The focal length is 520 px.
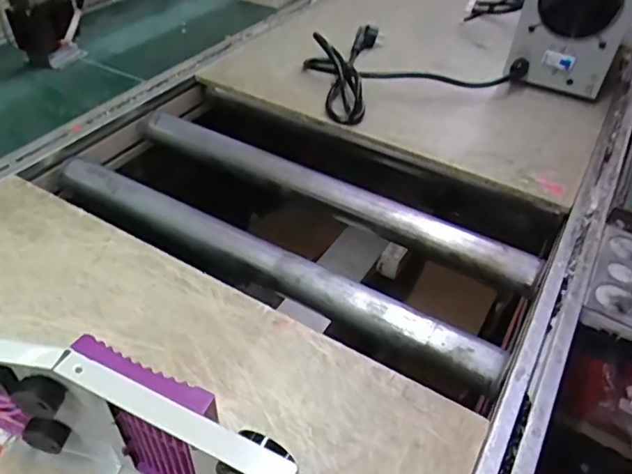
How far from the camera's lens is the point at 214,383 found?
1.470 ft

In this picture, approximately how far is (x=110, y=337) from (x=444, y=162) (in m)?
0.48

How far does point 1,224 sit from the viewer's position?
569 millimetres

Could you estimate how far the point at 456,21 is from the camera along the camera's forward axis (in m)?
1.04

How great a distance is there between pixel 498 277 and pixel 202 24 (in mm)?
751

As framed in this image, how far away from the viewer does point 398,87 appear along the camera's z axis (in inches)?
32.60

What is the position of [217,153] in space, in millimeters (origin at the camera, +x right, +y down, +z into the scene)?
(-140, -119, 738)

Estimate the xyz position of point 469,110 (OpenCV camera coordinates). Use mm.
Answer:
(238, -196, 809)

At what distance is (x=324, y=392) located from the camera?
442 mm

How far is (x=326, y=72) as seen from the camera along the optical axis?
32.73 inches

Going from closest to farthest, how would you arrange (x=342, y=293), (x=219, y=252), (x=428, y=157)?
(x=342, y=293), (x=219, y=252), (x=428, y=157)

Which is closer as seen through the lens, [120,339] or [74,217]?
[120,339]

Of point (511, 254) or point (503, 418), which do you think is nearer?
point (503, 418)

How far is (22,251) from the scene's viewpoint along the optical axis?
54.2cm

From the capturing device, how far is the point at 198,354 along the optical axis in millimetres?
467

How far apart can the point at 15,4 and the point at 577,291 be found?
0.87m

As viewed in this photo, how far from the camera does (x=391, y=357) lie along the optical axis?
54.5 centimetres

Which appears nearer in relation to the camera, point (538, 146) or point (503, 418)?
point (503, 418)

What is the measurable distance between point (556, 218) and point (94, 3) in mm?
1004

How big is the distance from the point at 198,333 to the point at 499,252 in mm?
352

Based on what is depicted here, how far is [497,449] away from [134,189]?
0.50 meters

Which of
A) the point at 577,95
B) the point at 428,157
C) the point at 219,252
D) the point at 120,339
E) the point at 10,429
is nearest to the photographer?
the point at 10,429

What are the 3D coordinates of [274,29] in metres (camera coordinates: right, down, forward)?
(-0.079, -0.396, 0.998)
